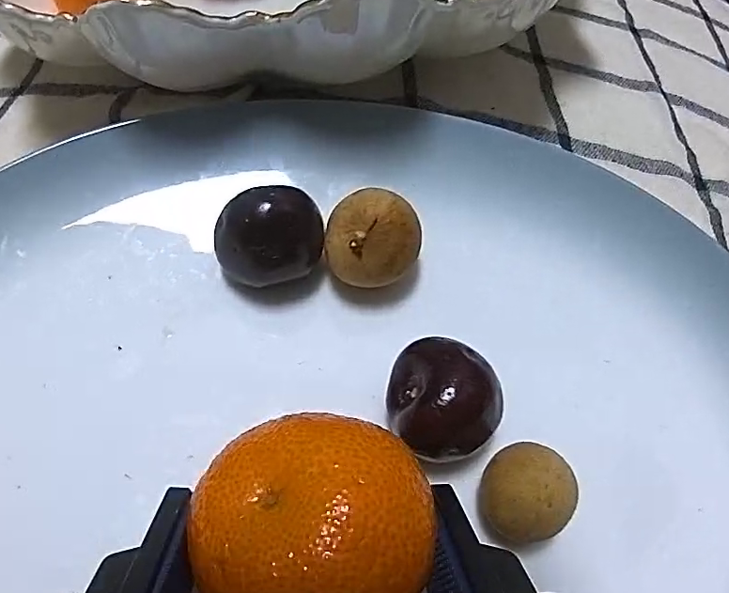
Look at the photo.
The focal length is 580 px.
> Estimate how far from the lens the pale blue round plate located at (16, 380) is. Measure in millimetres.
142 mm.
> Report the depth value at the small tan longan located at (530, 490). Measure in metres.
0.119 m.
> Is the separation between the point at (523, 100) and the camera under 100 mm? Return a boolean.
False
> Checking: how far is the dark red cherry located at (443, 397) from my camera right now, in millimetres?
125 mm.
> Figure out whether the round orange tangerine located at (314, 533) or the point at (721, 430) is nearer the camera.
The round orange tangerine located at (314, 533).
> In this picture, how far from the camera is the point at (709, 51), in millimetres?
264 mm.
